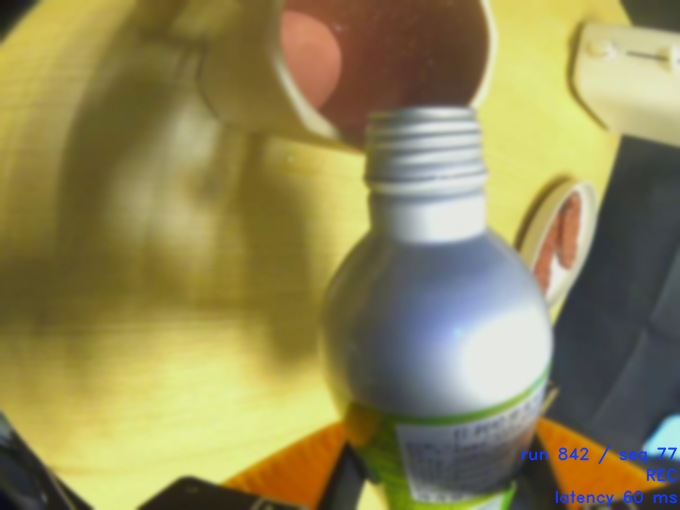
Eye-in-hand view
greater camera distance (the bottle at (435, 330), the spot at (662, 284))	the spot at (662, 284)
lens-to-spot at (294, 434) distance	29.6 centimeters
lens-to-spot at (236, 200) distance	21.7 centimeters
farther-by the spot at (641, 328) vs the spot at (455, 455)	41.5 centimeters
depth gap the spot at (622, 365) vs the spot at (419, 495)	42.6 centimeters
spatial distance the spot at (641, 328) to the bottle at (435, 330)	70.0 centimeters
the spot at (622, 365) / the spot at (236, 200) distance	73.9 centimeters
